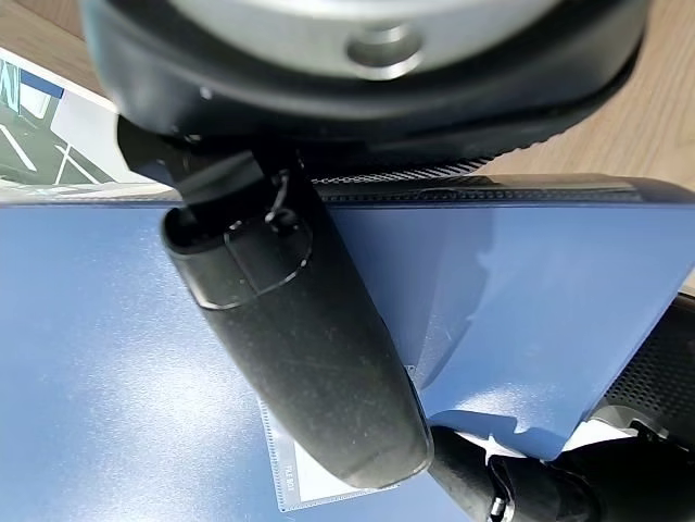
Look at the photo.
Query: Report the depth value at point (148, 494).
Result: About 0.138 meters.
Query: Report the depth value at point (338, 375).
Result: About 0.076 meters.
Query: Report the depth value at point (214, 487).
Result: About 0.139 meters.
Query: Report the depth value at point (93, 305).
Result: About 0.096 meters.
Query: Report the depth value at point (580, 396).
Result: About 0.116 meters.
